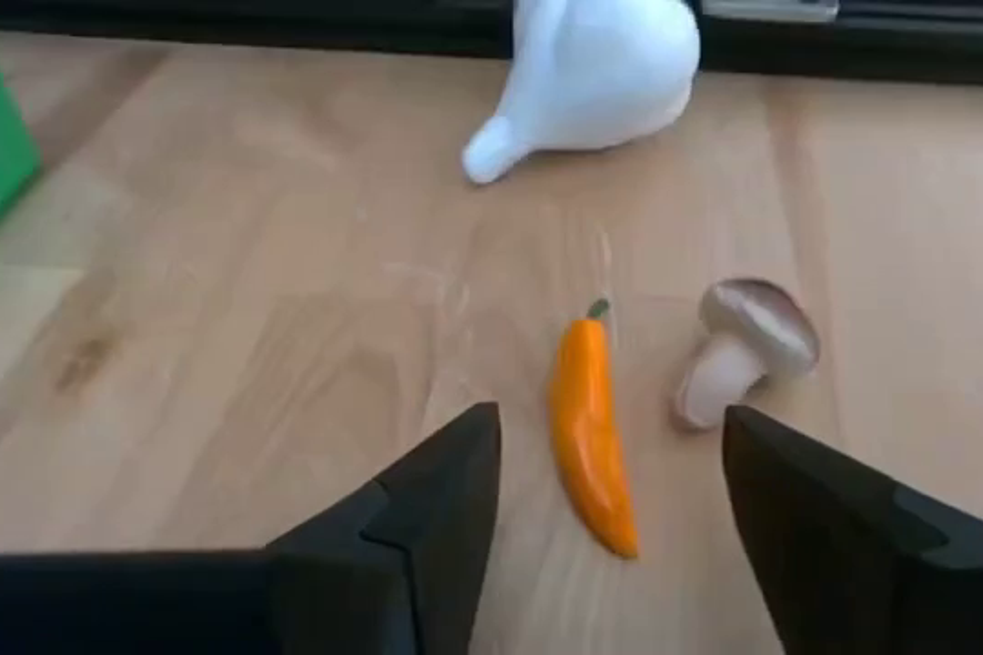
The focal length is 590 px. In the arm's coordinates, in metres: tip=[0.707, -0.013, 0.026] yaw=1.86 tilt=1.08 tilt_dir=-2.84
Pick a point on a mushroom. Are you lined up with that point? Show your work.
Mushroom: at (747, 348)
Spot straight below the gripper: (613, 471)
Gap right in the image ≈ 0.032 m
Gap up in the image ≈ 0.026 m
Image right, in the arm's axes = (cos(yaw), sin(yaw)) = (cos(1.86), sin(1.86)) = (-0.285, 0.958)
Image up, in the arm's axes = (-sin(yaw), cos(yaw)) = (-0.958, -0.285)
Move = gap right × image right + gap up × image up = 0.032 × (-0.285, 0.958) + 0.026 × (-0.958, -0.285) = (-0.034, 0.023) m
Goal = tip + move = (0.707, -0.013) + (-0.034, 0.023) = (0.673, 0.010) m
Length of the move = √((-0.034)² + 0.023²) = 0.041 m
Lined up (within 0.02 m)? 0.041 ≥ 0.02, so no
